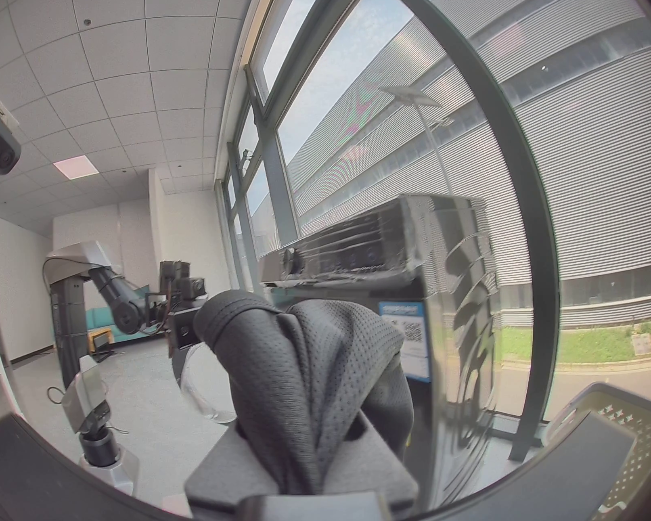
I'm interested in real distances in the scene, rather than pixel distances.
Prompt: dist the spot at column 283, row 228 to the spot at column 413, row 227?
Response: 152 cm

Prompt: From this vantage point, how far off is the spot at column 155, row 220?
Response: 292 cm

Prompt: Does the spot at column 293, row 172 fall at a range of less than 66 cm from the camera?
Response: No

Prompt: Distance of the spot at column 283, row 228 from the lens?
Response: 167 cm

Prompt: Let me know the depth of the spot at column 413, row 227.
Response: 23 cm

Prompt: Which is nearer in depth, the spot at column 281, row 126 or the spot at column 118, row 218?
Response: The spot at column 281, row 126

